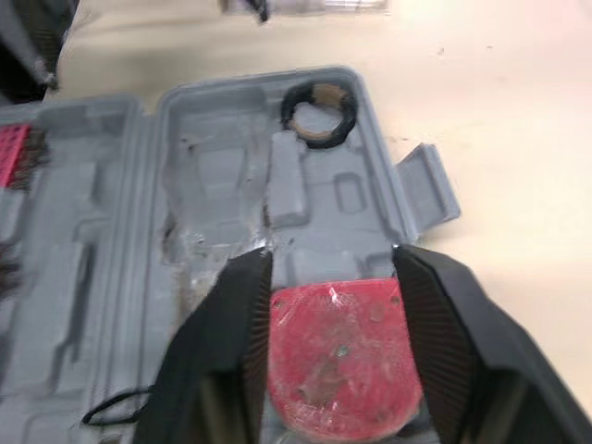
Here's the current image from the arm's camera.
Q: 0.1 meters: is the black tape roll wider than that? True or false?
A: False
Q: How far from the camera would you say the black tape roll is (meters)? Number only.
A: 0.222
